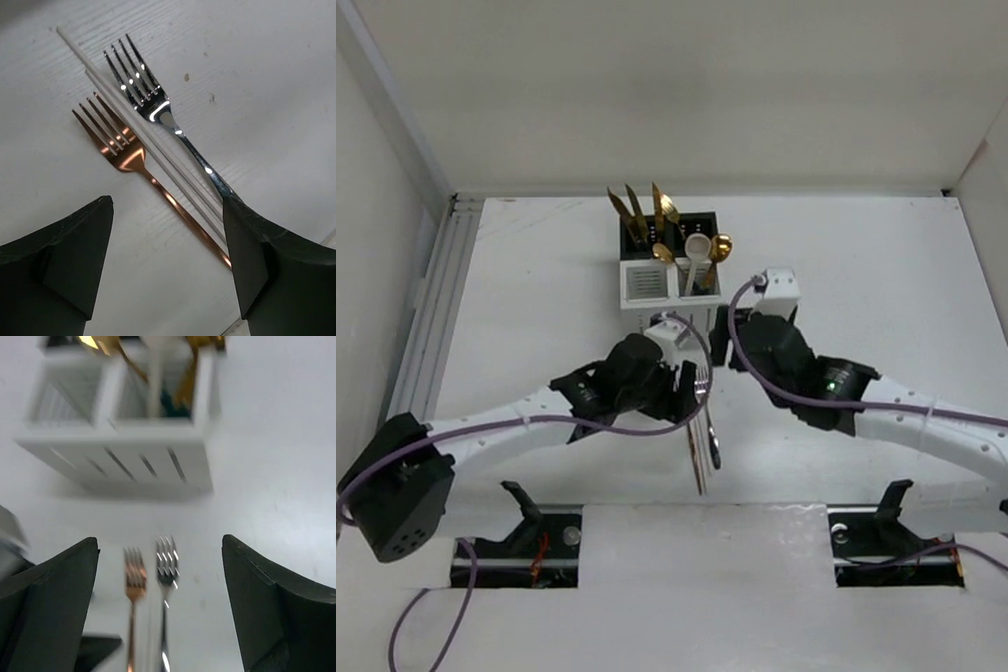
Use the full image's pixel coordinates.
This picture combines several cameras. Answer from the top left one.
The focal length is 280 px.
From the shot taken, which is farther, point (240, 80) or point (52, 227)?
point (240, 80)

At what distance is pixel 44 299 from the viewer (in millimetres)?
77

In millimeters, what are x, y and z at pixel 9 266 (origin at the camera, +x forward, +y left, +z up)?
(62, 35, -22)

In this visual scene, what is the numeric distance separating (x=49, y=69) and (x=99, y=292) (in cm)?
16.3

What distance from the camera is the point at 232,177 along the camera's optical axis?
234mm

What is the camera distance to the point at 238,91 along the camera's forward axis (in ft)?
0.749

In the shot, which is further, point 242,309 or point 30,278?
point 242,309

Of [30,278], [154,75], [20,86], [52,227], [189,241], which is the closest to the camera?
[30,278]

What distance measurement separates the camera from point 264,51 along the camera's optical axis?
0.762ft

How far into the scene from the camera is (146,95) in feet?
0.671

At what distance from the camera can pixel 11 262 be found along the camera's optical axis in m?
0.064

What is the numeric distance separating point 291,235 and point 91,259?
0.260 ft

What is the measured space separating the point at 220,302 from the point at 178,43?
0.718ft

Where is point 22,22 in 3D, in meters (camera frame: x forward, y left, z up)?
(0.178, 0.092, 0.092)

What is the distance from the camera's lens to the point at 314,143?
0.846 feet

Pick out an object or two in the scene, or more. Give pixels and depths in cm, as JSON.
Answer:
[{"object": "forks", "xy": [150, 104], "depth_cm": 20.6}]

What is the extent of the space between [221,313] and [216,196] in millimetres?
107

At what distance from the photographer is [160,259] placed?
0.723 ft
